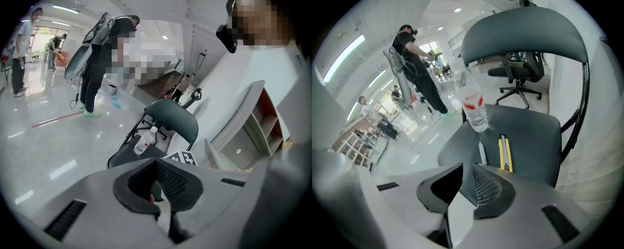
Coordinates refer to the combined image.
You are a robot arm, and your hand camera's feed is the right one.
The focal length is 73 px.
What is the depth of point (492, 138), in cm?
23.7
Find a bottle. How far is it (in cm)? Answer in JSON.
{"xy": [474, 109], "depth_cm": 19.2}
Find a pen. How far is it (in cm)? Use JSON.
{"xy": [481, 152], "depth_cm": 20.9}
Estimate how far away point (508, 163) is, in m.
0.16
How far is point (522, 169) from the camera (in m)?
0.15
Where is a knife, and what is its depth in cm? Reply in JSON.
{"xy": [504, 152], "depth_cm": 18.5}
